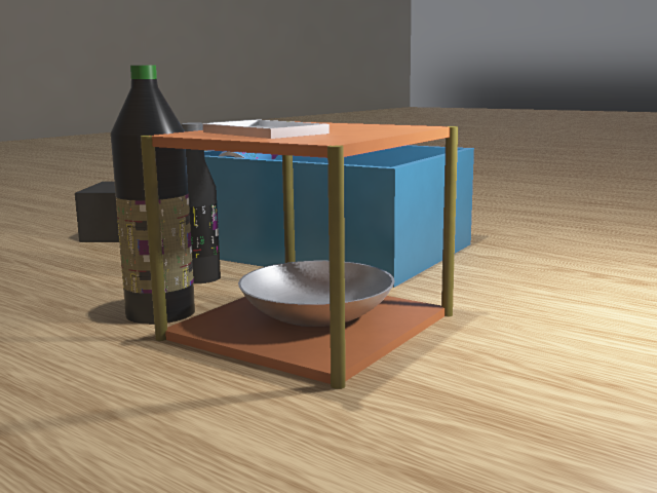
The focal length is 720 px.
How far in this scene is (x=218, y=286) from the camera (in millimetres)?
1051

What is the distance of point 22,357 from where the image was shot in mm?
793

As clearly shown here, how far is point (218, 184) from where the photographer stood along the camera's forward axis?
116.6 centimetres

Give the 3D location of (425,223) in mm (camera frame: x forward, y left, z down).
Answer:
(1100, -148, -35)

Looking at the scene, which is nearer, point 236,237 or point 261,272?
point 261,272

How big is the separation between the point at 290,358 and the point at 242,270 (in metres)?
0.400

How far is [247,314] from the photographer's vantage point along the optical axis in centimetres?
88.9

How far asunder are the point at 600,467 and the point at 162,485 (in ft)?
1.100

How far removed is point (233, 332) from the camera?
830mm

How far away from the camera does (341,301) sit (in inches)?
26.91

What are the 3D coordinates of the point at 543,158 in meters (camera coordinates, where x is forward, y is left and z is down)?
(2.488, -0.741, -0.302)

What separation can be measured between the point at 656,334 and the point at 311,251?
1.608 feet

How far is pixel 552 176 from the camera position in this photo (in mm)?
2081

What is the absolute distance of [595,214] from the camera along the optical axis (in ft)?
5.022

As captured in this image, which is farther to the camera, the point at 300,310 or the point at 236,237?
the point at 236,237

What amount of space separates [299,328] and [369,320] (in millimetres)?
85

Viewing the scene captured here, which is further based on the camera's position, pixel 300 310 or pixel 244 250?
pixel 244 250

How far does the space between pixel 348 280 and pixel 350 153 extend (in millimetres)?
297

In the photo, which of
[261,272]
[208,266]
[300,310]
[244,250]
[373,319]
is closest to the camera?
[300,310]

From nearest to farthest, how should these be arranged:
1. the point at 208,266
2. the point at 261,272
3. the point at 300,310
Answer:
1. the point at 300,310
2. the point at 261,272
3. the point at 208,266

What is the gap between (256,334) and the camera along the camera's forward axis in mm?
823

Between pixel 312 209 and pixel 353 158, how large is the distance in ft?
1.003

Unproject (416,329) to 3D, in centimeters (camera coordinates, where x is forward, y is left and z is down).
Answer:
(84.3, -10.2, 9.6)
